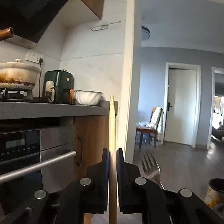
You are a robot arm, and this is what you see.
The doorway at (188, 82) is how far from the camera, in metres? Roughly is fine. I'd estimate 3.39 m.
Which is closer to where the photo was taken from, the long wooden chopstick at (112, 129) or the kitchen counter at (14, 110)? It looks like the long wooden chopstick is nearer.
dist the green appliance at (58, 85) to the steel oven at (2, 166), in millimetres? I'd say 786 mm.
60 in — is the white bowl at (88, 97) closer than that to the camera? Yes
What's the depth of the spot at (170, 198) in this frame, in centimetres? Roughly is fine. About 6 cm.
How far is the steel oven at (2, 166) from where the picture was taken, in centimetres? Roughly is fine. About 30 cm from the camera.
